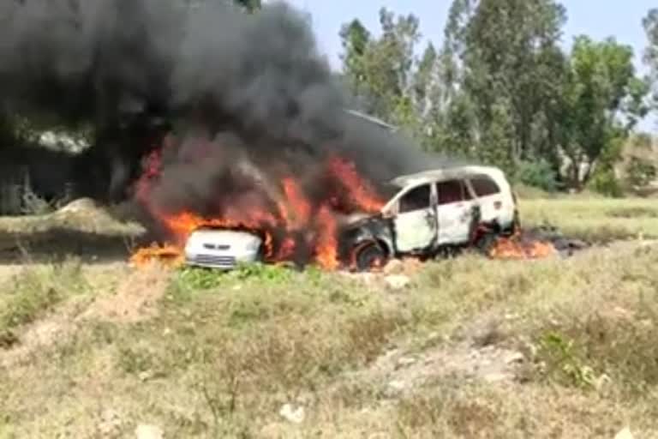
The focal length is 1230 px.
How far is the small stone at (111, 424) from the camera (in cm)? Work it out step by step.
Endpoints: (109, 408), (109, 438)
Actual size ≈ 20.0 cm
Size in the image = 438 - 408 = 30 px
Depth = focal length × actual size / size in the image = 1230 × 20.0 / 30 = 820.0 cm
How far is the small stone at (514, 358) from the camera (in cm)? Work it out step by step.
Endpoints: (504, 359), (524, 356)
Actual size ≈ 16.0 cm
Size in the image = √((524 - 504)² + (359 - 356)²) = 20 px
Depth = focal length × actual size / size in the image = 1230 × 16.0 / 20 = 984.0 cm
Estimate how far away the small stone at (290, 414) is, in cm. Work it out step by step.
Endpoints: (279, 413), (305, 413)
Actual size ≈ 18.0 cm
Size in the image = 305 - 279 = 26 px
Depth = focal length × actual size / size in the image = 1230 × 18.0 / 26 = 851.5 cm
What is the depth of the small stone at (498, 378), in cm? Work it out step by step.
Endpoints: (483, 379), (510, 374)
Actual size ≈ 20.2 cm
Size in the image = √((510 - 483)² + (379 - 374)²) = 27 px
Depth = focal length × actual size / size in the image = 1230 × 20.2 / 27 = 920.2 cm
